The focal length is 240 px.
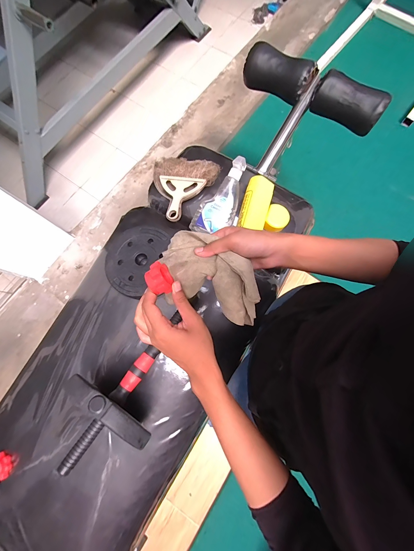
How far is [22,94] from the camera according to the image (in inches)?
47.17

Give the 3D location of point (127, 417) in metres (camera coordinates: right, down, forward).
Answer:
(-0.130, 0.233, 0.396)

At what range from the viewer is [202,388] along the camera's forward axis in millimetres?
295

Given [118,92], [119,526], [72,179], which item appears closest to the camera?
[119,526]

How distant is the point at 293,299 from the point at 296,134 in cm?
115.9

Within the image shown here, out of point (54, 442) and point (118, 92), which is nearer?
point (54, 442)

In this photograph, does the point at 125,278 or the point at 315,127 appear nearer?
the point at 125,278

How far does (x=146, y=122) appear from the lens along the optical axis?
71.43 inches

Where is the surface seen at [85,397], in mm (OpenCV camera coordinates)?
(-197, 197, 391)

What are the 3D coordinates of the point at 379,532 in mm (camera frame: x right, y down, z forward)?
(95, 142, 134)

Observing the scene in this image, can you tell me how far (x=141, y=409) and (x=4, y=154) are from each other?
2.134 metres

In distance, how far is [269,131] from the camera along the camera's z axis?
1.372m

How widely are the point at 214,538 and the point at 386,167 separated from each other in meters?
2.023

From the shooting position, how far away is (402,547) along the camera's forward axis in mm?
127

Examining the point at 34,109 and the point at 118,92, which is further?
the point at 118,92

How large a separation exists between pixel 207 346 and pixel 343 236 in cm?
141.2

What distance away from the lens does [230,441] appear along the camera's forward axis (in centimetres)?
28.7

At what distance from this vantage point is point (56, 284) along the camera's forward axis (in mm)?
1181

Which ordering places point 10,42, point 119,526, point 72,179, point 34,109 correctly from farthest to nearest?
point 72,179, point 34,109, point 10,42, point 119,526

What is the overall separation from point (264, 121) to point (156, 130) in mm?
888

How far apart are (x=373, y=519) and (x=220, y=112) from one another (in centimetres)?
169.0

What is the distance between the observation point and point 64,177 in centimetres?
164.6

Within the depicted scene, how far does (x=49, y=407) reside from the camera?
538 mm
